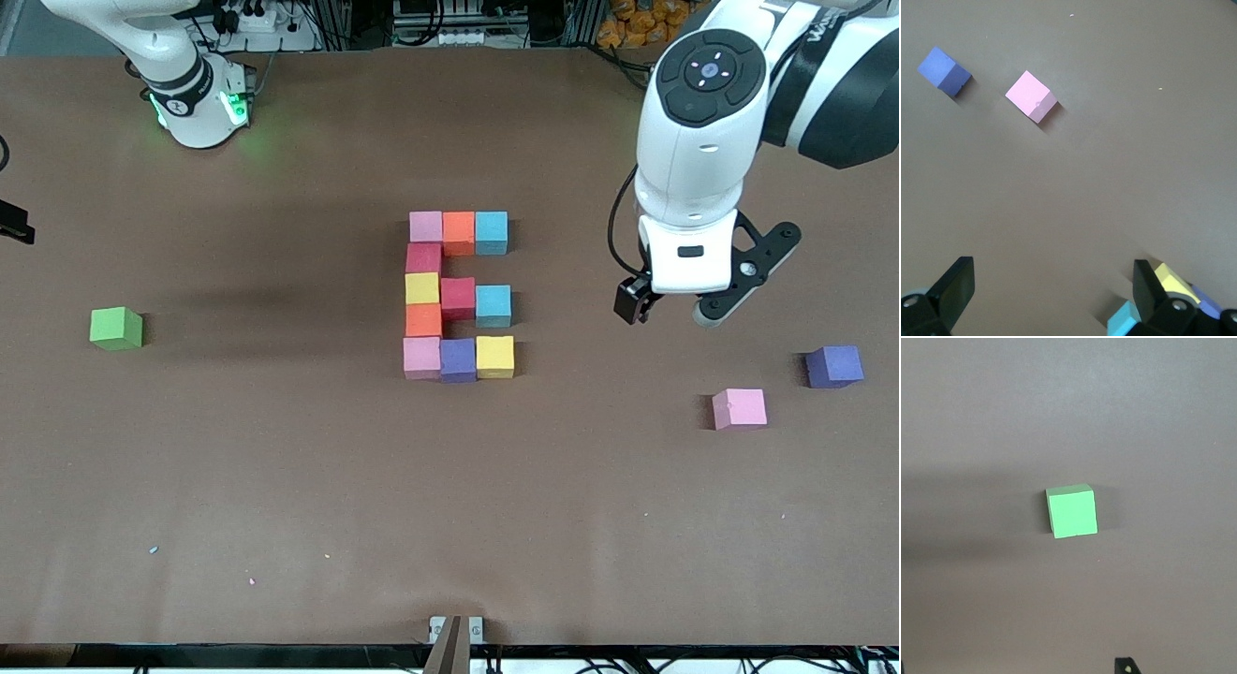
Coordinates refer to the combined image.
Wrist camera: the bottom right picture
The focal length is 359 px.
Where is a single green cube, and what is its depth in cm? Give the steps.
Location: (1071, 510)
Endpoints: (1068, 485), (1075, 536)
Apparent size = √((1075 - 1068)² + (536 - 485)²) = 51 px
Real size ≈ 7.1 cm
Depth = focal length × real size / apparent size = 359 × 7.1 / 51 = 50.0 cm
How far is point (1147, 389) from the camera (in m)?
0.484
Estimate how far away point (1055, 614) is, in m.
0.589
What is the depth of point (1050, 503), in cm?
47.8
